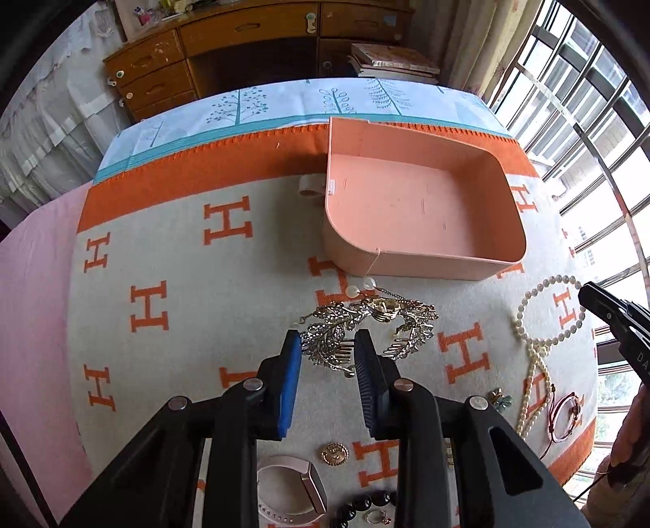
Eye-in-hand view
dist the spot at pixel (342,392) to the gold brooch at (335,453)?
Approx. 5.0 cm
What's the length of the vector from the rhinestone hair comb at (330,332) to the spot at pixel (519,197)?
Approx. 29.7 cm
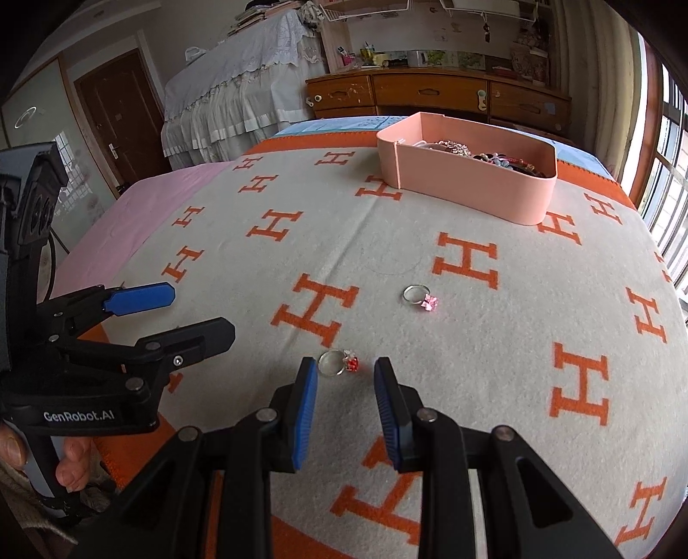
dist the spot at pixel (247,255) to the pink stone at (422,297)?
Approx. 14.8 cm
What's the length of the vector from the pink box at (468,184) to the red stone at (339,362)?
Approx. 17.2 cm
